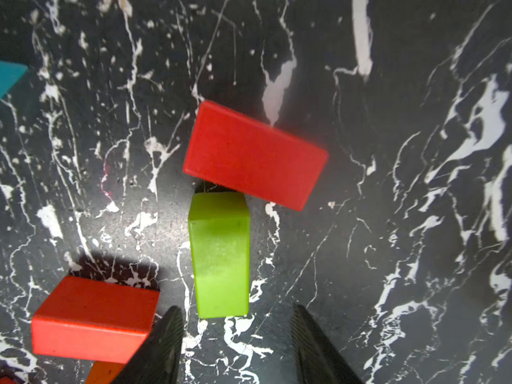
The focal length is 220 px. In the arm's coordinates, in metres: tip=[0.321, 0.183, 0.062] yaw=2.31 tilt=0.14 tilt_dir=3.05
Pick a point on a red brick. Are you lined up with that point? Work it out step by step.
Red brick: pixel (254, 156)
Spot straight below the gripper: (238, 282)
Offset right in the image ≈ 0.007 m
Offset up in the image ≈ 0.063 m
Image right, in the arm's axes = (cos(yaw), sin(yaw)) = (cos(2.31), sin(2.31)) = (-0.674, 0.739)
Image up, in the arm's axes = (-sin(yaw), cos(yaw)) = (-0.739, -0.674)
Move = offset right · image right + offset up · image up = 0.007 · (-0.674, 0.739) + 0.063 · (-0.739, -0.674) = (-0.051, -0.037) m
Goal = tip + move = (0.321, 0.183) + (-0.051, -0.037) = (0.270, 0.146) m
Length of the move = √((-0.051)² + (-0.037)²) = 0.063 m
Lined up (within 0.02 m)? 0.063 ≥ 0.02, so no
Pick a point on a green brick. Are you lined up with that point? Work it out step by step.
Green brick: pixel (221, 256)
Spot straight below the gripper: (238, 282)
Offset right in the image ≈ -0.009 m
Offset up in the image ≈ 0.016 m
Image right, in the arm's axes = (cos(yaw), sin(yaw)) = (cos(2.31), sin(2.31)) = (-0.674, 0.739)
Image up, in the arm's axes = (-sin(yaw), cos(yaw)) = (-0.739, -0.674)
Move = offset right · image right + offset up · image up = -0.009 · (-0.674, 0.739) + 0.016 · (-0.739, -0.674) = (-0.006, -0.017) m
Goal = tip + move = (0.321, 0.183) + (-0.006, -0.017) = (0.315, 0.166) m
Length of the move = √((-0.006)² + (-0.017)²) = 0.018 m
Lined up (within 0.02 m)? 0.018 < 0.02, so yes
